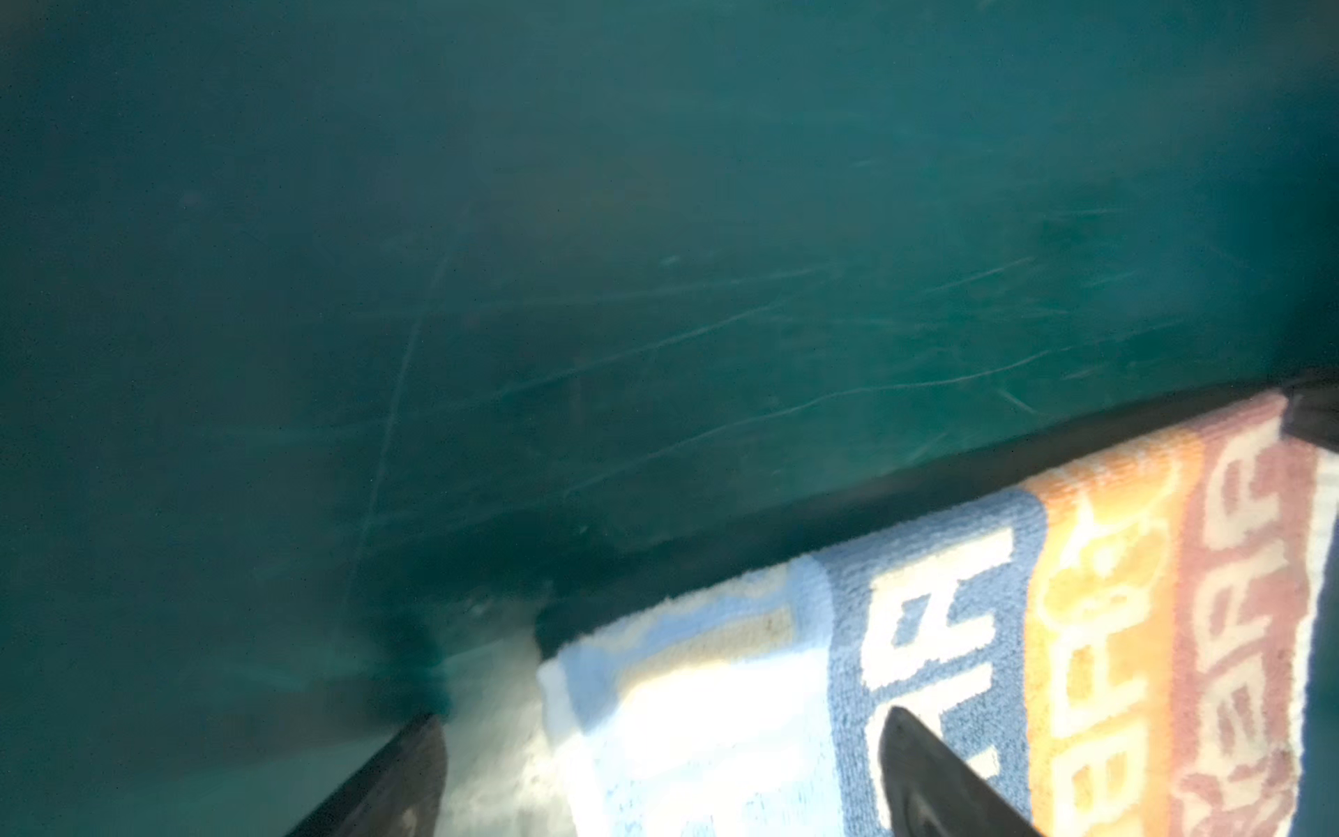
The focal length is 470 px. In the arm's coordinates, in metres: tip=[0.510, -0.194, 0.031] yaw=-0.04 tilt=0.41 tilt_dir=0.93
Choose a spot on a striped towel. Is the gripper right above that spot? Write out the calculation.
Striped towel: pixel (1081, 620)
Where the gripper would land: (649, 675)
Error right in the picture ~ 0.127 m
Error up in the picture ~ -0.005 m (as if seen from straight overhead; perspective puts the point's pixel above the landing spot)
Picture right, in the arm's axes = (cos(yaw), sin(yaw)) = (cos(-0.04), sin(-0.04)) = (0.999, -0.040)
Picture up, in the arm's axes = (-sin(yaw), cos(yaw)) = (0.040, 0.999)
Move = error right * picture right + error up * picture up = 0.127 * (0.999, -0.040) + (-0.005) * (0.040, 0.999) = (0.127, -0.010) m
Goal = tip + move = (0.510, -0.194) + (0.127, -0.010) = (0.637, -0.204) m
Distance to move = sqrt(0.127**2 + (-0.010)**2) = 0.127 m
Lined up (within 0.02 m)? 0.127 >= 0.02, so no
